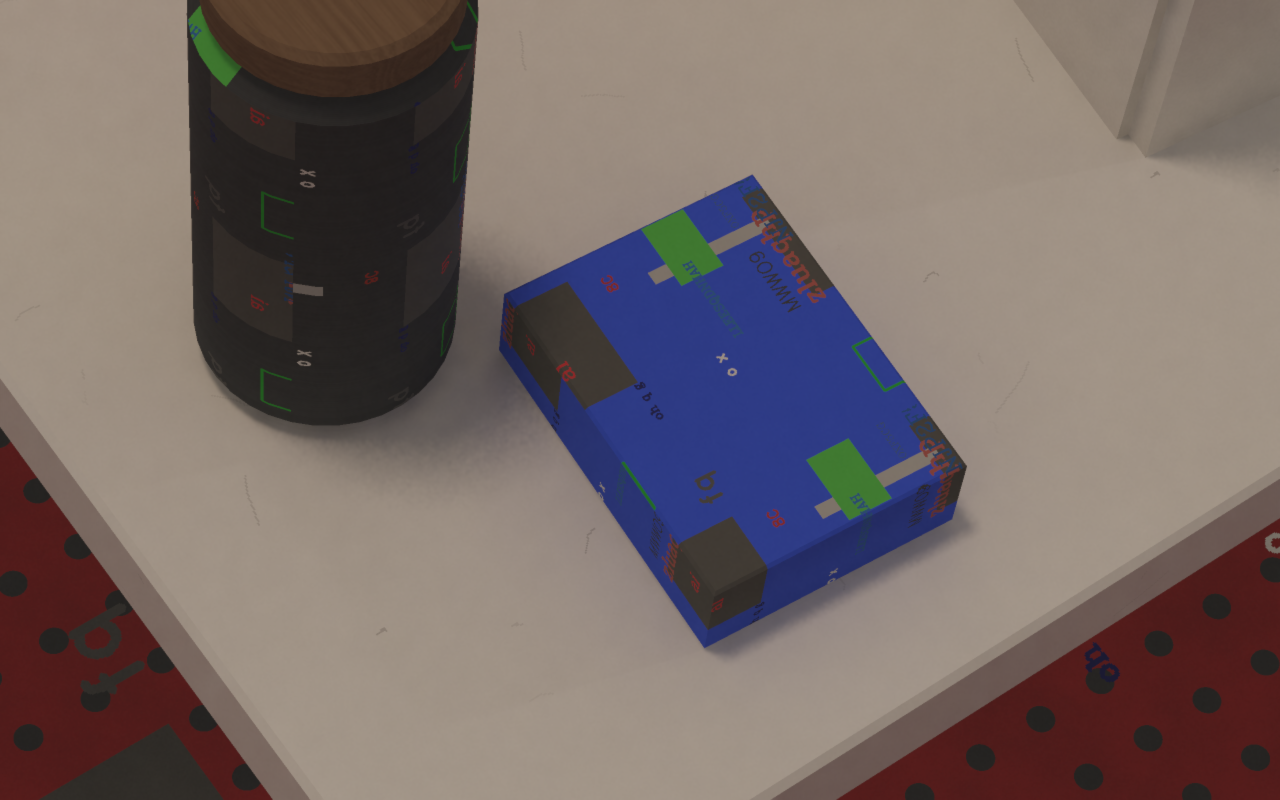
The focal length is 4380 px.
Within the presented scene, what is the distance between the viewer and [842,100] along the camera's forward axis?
108.5cm

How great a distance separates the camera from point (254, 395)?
3.332ft

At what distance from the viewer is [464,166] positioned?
96.9cm

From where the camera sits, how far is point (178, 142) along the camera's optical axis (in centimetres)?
106.4

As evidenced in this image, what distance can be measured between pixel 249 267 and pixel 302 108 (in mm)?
67

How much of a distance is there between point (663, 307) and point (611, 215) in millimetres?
51

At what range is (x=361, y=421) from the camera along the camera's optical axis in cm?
102.1

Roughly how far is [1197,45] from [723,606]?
0.184m

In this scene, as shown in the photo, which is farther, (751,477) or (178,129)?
(178,129)

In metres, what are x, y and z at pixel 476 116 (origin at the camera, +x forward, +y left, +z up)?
(1.074, 0.040, 0.070)

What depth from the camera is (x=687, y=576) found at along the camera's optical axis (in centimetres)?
99.1

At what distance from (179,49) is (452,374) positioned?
0.114 metres

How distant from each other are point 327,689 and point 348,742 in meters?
0.014

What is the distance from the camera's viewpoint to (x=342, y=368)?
998mm

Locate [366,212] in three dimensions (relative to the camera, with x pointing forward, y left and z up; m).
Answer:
(0.944, 0.059, 0.040)

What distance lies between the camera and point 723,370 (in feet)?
3.317

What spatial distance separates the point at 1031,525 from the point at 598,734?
117 millimetres

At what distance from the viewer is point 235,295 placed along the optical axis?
984 mm

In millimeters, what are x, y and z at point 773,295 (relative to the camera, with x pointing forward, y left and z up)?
(1023, -31, 24)
